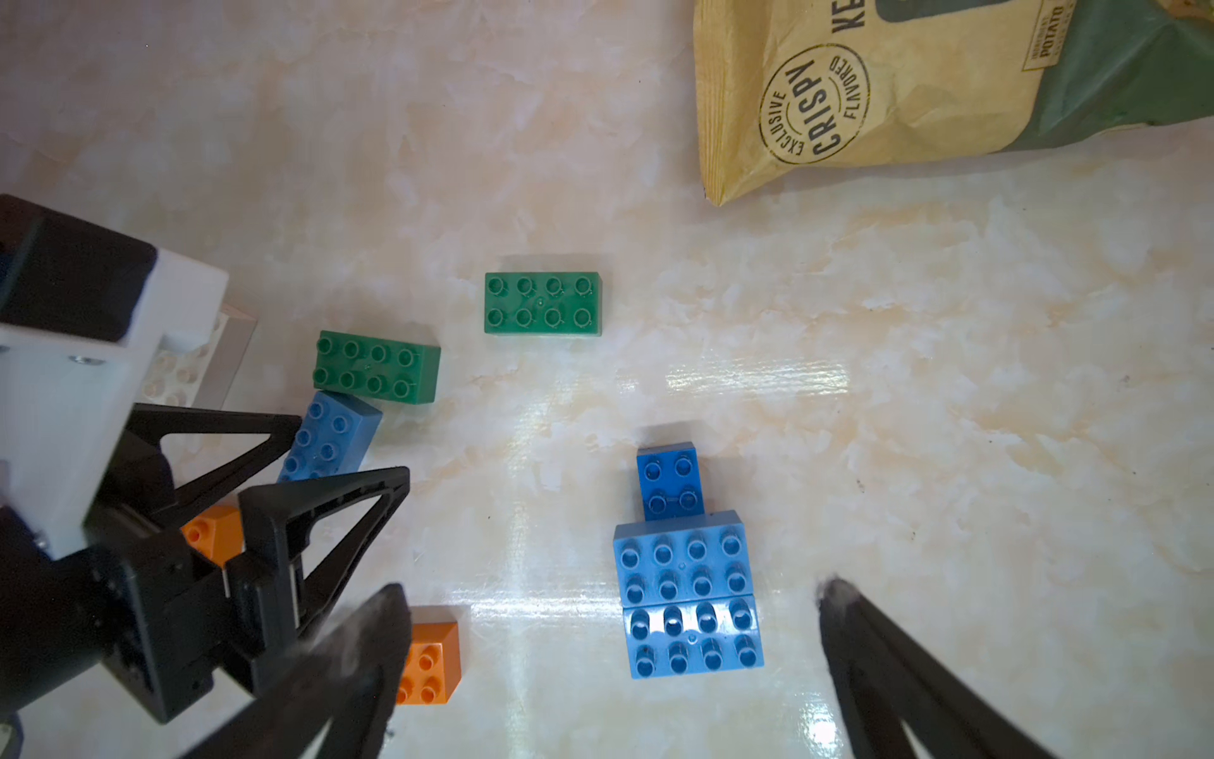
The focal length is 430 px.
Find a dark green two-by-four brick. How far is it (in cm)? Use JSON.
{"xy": [368, 367], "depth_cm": 24.0}
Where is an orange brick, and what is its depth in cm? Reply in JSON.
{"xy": [432, 665], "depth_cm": 23.1}
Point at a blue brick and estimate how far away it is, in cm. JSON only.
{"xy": [339, 425], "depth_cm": 23.0}
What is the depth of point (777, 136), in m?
0.195
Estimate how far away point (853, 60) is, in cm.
18.3
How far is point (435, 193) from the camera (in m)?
0.261
